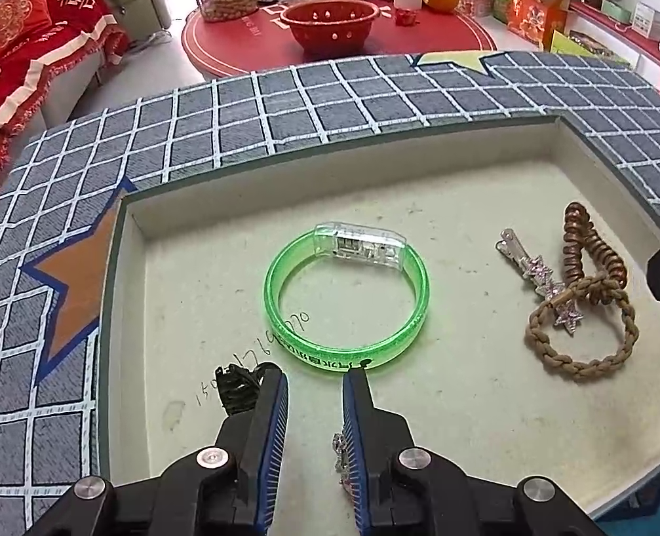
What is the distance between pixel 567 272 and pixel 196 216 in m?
0.205

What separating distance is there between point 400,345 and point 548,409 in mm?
73

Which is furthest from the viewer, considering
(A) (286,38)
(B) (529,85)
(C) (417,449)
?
(A) (286,38)

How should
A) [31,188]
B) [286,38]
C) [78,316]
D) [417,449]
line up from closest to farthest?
[417,449], [78,316], [31,188], [286,38]

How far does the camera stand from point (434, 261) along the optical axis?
0.665 feet

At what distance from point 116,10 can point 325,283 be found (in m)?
2.342

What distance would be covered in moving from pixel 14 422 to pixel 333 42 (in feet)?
2.270

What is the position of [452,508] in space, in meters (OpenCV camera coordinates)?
(0.022, 0.042, 0.060)

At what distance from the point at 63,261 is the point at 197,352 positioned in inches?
5.17

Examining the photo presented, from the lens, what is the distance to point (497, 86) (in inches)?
13.07

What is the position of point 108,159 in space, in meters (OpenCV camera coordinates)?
(-0.186, -0.093, 0.297)

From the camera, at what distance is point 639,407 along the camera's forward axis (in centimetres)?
14.3

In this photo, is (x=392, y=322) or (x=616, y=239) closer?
(x=392, y=322)

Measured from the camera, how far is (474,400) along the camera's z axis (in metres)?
0.156

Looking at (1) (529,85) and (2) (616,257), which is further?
(1) (529,85)

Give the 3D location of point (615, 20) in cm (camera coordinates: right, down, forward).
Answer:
(148.3, -128.1, 140.0)

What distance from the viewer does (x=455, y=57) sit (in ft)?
1.235

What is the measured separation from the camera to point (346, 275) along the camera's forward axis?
20.0cm

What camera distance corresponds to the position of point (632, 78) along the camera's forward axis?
0.367 meters

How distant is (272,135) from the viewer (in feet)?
0.949

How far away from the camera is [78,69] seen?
131.3 cm

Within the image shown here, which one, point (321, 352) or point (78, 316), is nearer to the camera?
point (321, 352)

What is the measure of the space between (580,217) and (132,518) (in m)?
0.230
